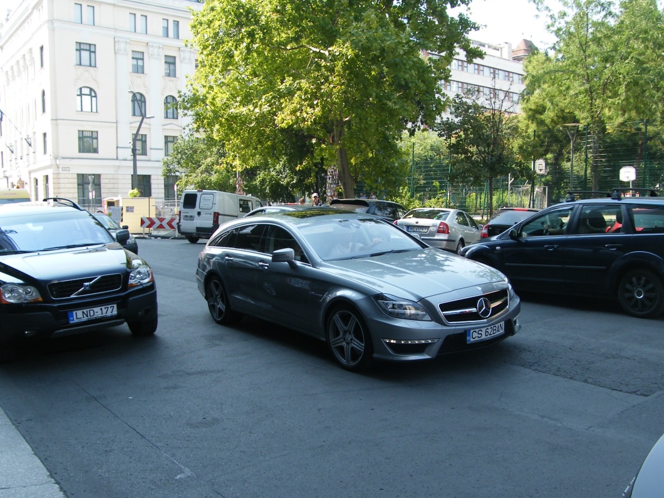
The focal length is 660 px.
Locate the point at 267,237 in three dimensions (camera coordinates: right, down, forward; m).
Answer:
(-0.80, -0.15, 8.20)

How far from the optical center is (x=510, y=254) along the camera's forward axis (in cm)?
1071

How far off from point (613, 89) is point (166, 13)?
47.0 metres

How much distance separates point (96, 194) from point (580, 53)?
45816 millimetres

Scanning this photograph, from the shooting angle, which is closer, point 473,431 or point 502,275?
point 473,431

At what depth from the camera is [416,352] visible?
6.10 m

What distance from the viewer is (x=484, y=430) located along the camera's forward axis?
15.8 ft

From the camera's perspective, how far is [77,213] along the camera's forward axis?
8.96m

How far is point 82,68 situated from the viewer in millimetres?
59241

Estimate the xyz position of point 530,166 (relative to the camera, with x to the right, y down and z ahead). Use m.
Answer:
(8.65, -3.58, 28.38)

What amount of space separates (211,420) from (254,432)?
48cm

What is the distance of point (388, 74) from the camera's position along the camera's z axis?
21035 millimetres

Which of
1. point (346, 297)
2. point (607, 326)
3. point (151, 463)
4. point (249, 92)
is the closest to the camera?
point (151, 463)

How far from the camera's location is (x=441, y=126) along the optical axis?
1064 inches

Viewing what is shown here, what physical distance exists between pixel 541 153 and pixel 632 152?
17765 millimetres

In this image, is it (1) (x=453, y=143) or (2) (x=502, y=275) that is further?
(1) (x=453, y=143)

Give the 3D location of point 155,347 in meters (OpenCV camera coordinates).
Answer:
(-2.10, 1.18, 7.84)

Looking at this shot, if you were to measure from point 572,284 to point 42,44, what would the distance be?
60.7 meters

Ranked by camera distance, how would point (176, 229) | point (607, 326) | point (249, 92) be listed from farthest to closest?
point (176, 229)
point (249, 92)
point (607, 326)

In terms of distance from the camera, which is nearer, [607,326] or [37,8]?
[607,326]

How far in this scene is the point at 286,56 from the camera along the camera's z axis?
76.3ft

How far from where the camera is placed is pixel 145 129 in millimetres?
62571

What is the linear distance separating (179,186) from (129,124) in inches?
620
